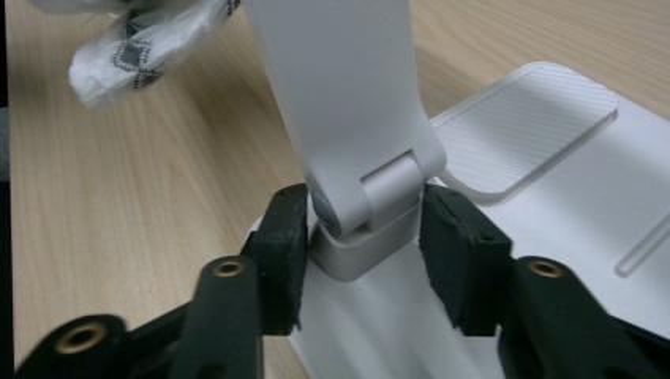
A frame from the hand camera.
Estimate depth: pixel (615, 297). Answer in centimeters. 9.9 centimeters.
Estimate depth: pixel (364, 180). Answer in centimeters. 9.0 centimeters.
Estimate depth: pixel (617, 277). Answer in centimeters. 10.2 centimeters.
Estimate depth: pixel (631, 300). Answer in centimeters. 9.8 centimeters.
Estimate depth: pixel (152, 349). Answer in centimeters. 6.3 centimeters.
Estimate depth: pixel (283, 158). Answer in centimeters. 15.9 centimeters.
